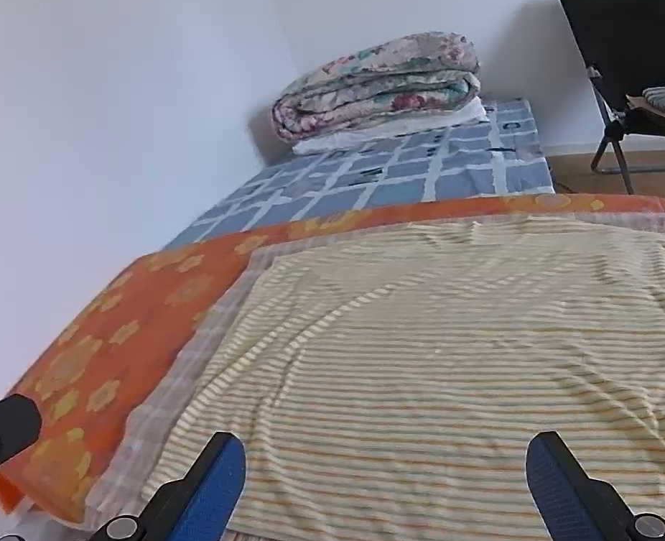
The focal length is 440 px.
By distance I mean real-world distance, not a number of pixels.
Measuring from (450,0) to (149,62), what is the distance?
1261 millimetres

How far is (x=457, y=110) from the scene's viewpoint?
1.394 meters

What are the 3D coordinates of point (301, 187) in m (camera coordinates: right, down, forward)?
(-0.085, -0.224, 1.185)

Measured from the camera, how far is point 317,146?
156.7 centimetres

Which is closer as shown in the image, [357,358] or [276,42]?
[357,358]

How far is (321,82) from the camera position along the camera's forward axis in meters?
1.446

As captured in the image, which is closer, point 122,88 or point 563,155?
point 122,88

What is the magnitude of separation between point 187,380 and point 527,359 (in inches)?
15.17

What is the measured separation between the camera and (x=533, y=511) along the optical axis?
0.802 feet

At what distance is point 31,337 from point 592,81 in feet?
5.782

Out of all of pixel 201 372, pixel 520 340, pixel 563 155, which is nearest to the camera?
pixel 520 340

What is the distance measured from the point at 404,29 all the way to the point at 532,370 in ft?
6.012

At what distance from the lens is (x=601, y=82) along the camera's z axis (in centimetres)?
121.7

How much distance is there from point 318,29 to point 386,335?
187.0 cm

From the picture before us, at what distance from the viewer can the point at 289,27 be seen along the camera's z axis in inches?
74.96

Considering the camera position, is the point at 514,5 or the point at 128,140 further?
the point at 514,5

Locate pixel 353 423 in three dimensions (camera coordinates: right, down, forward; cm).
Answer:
(1.7, 13.2, 36.7)

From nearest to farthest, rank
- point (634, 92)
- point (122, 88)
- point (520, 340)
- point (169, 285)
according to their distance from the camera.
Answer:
1. point (520, 340)
2. point (169, 285)
3. point (122, 88)
4. point (634, 92)

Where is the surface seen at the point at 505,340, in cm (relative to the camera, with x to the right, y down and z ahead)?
(16.6, 6.6, 39.8)

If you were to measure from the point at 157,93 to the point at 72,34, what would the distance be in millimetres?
356

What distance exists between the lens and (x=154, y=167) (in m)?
1.195

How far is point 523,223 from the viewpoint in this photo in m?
0.577

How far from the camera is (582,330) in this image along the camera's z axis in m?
0.375
